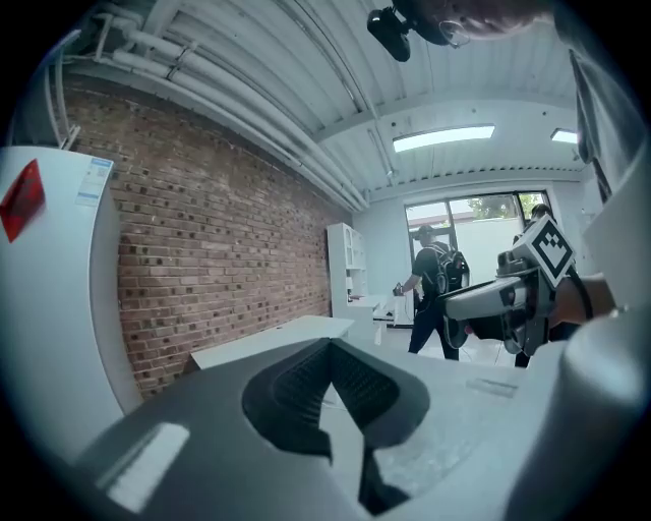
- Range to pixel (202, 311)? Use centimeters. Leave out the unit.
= 81.8
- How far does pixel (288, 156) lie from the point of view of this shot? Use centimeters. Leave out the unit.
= 143.1
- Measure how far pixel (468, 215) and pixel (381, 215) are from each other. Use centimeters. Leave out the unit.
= 179.2
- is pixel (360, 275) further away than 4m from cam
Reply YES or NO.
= NO
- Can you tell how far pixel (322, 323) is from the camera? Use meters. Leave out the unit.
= 1.398
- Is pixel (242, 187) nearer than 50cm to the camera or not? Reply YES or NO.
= NO
